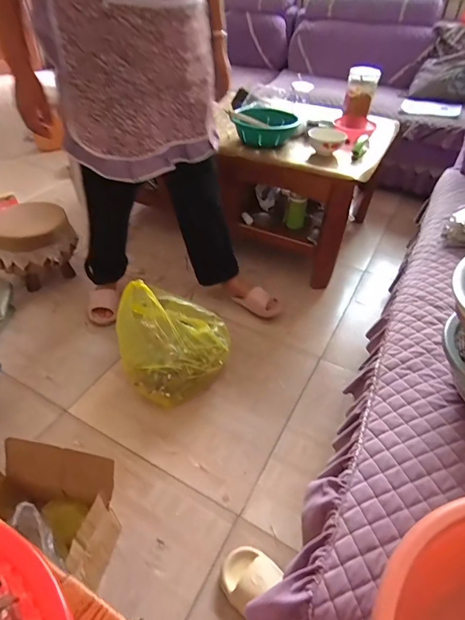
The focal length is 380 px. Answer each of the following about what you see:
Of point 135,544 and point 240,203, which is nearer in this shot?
point 135,544

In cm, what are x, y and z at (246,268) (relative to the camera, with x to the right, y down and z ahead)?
(5.7, -17.3, 155.0)

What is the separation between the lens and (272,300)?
1464 mm

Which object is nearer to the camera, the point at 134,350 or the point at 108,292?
the point at 134,350

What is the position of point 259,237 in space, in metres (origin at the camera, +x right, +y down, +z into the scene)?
(0.114, -0.302, 1.571)

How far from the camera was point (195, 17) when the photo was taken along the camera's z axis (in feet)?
2.771

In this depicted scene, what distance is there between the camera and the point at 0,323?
131.3 cm

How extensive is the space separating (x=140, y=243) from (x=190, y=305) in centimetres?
77.0

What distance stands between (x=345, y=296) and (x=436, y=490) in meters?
1.101

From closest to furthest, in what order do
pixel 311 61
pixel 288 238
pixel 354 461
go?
pixel 354 461
pixel 288 238
pixel 311 61

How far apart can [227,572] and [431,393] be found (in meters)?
0.591

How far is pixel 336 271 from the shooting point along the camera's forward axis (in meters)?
1.772

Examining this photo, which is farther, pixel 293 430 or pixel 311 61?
pixel 311 61

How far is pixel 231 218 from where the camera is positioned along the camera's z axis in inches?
61.02

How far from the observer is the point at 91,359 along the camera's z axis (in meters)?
1.273

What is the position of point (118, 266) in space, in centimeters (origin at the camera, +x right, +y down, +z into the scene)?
(-41.7, -16.0, 137.8)

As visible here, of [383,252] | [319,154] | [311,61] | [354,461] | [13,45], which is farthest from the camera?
[311,61]

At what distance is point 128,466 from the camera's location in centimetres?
102.7

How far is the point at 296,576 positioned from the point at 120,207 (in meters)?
1.089

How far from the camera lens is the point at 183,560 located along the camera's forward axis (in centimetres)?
87.3

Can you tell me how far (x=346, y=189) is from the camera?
4.221 feet

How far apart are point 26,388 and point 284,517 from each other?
0.872 metres

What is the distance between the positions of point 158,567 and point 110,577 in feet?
0.342
